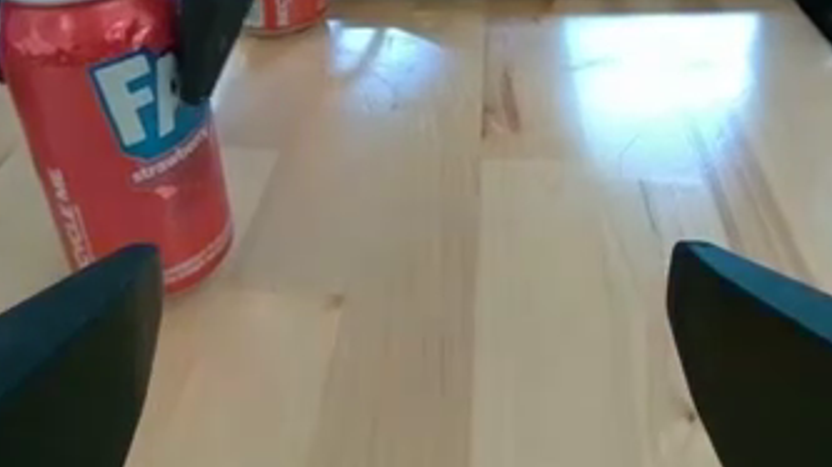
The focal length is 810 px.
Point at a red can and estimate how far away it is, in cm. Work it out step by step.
Pixel: (116, 146)
Opposite edges: (32, 147), (180, 102)
Apparent size = √((180 − 32)² + (147 − 102)²) = 155 px
True size ≈ 5.1 cm
Depth = focal length × true size / apparent size = 810 × 5.1 / 155 = 26.7 cm
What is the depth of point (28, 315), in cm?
8.1
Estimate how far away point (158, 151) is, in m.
0.27
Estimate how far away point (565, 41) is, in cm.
47.4
